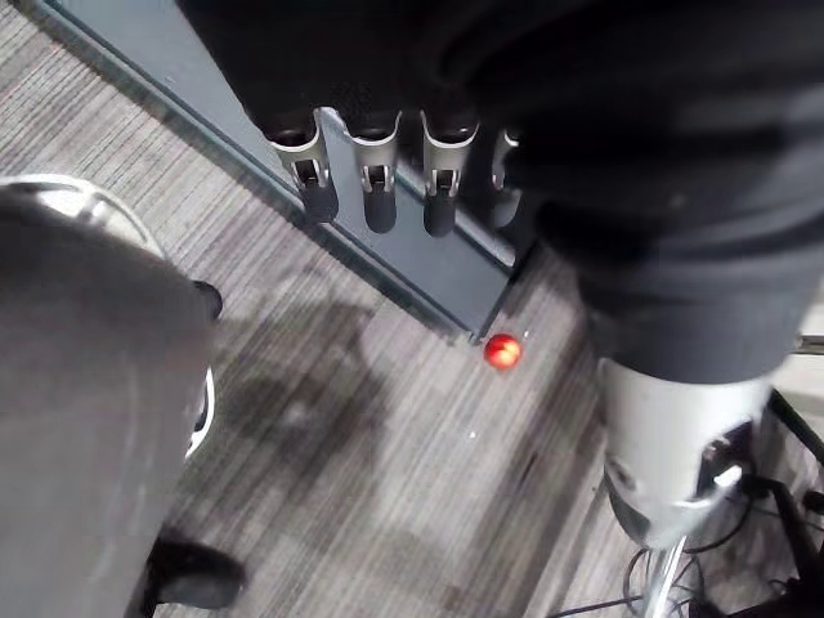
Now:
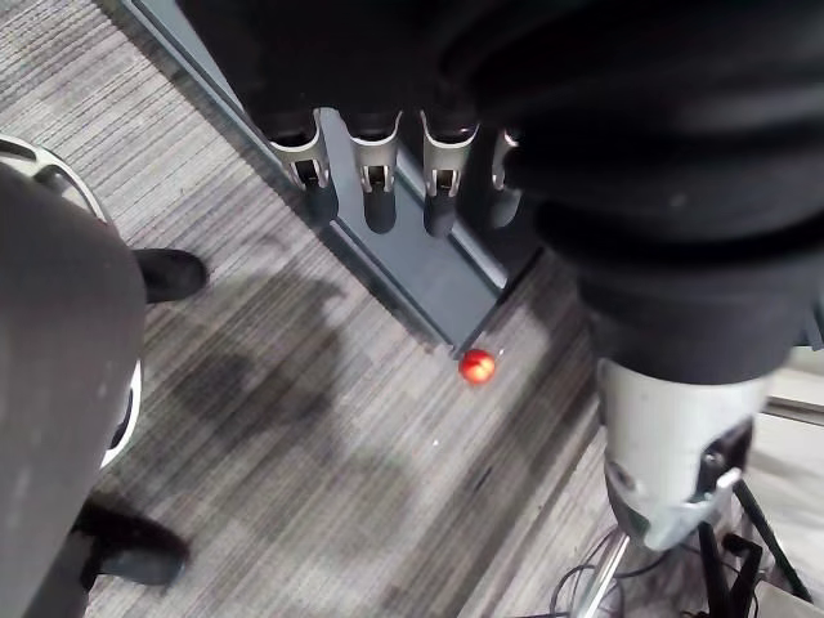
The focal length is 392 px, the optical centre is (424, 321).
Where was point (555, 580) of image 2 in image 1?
[624, 563]
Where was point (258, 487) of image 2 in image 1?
[302, 500]
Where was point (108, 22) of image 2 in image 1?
[98, 79]
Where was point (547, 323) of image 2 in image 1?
[570, 299]
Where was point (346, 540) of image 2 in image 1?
[398, 544]
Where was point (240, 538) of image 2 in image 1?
[292, 554]
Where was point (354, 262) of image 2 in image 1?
[361, 265]
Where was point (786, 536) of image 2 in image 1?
out of view
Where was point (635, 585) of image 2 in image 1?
[712, 558]
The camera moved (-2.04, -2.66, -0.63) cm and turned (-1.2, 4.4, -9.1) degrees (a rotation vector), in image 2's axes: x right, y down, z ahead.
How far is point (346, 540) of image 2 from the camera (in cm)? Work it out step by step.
In image 1: (398, 544)
Lens distortion: small
With the camera's turn undone = (398, 544) rotated by (1.2, -4.4, 9.1) degrees = (334, 526)
Parallax in y = 526 - 540 = -14 px
Pixels from centre = 526 - 321 = 205 px
Depth = (focal length * move down - pixels from centre * move ahead) / parallax = (392 * (-2.66) - 205 * (-0.63)) / (-14) = (-1042.72 - (-129.15)) / (-14) = -913.57 / (-14) = 65.3 cm
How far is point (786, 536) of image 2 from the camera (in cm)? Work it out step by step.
In image 1: out of view, so can't triangulate
Estimated depth ~ 112.2 cm
